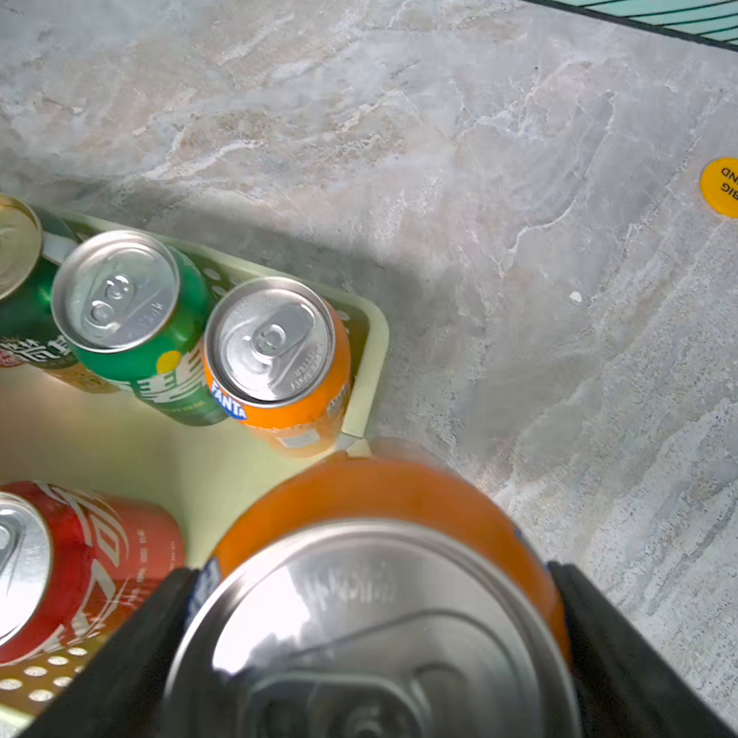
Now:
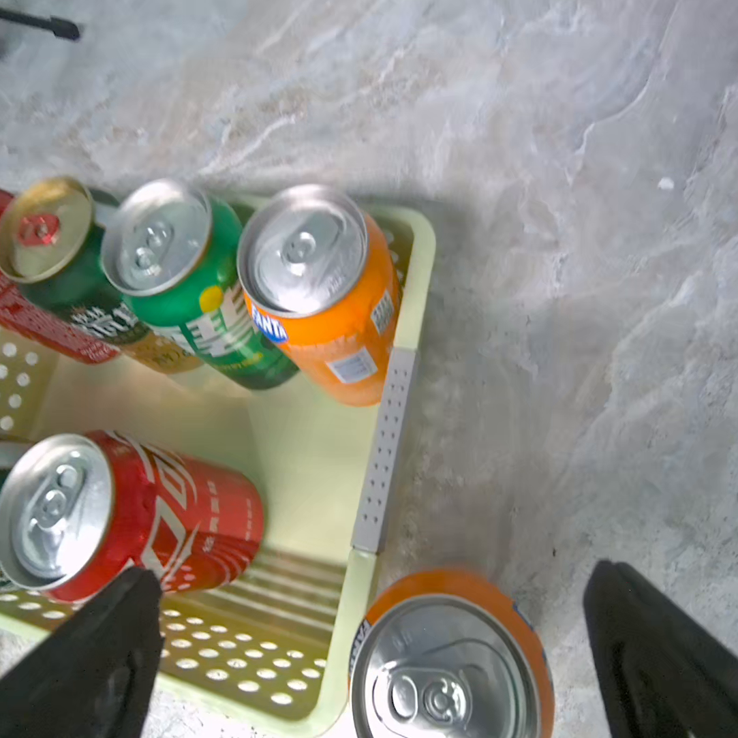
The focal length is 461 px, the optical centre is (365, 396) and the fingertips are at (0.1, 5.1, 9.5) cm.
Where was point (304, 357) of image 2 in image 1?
[256, 429]
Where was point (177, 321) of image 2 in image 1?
[129, 378]
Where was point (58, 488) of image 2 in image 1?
out of view
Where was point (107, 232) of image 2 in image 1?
[59, 272]
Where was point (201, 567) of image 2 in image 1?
[119, 616]
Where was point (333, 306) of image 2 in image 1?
[296, 401]
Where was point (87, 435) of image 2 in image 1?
[16, 490]
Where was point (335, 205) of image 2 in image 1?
[307, 300]
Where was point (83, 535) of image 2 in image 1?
[12, 602]
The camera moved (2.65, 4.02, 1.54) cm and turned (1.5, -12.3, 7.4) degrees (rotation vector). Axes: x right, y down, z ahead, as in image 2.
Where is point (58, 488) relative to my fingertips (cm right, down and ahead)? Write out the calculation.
Same point in image 1: out of view, so can't triangulate
Estimated depth ≈ 18.4 cm
Right of the camera ≈ -12.3 cm
Down from the camera ≈ 3.4 cm
From the fingertips = (right, down, depth) - fingertips = (-12.3, 3.4, 18.4) - (0.1, 5.1, 9.5) = (-12.4, -1.7, 8.9) cm
Between the fingers? no
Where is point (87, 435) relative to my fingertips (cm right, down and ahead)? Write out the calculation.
Same point in image 1: (16, 490)
Lens distortion: small
Without the rotation = (16, 490) rotated by (-1.5, 12.3, -7.4) degrees = (163, 524)
Shift in y = 524 - 435 = 89 px
Pixels from centre = 524 - 396 = 128 px
Depth = (focal length × move down - pixels from centre × move ahead) / shift = (461 × 4.02 - 128 × 1.54) / 89 = (1853.22 - 197.12) / 89 = 1656.1 / 89 = 18.6 cm
Right of the camera ≈ -11.3 cm
Down from the camera ≈ 1.4 cm
From the fingertips = (right, down, depth) - fingertips = (-11.3, 1.4, 18.6) - (0.1, 5.1, 9.5) = (-11.4, -3.7, 9.1) cm
Between the fingers? no
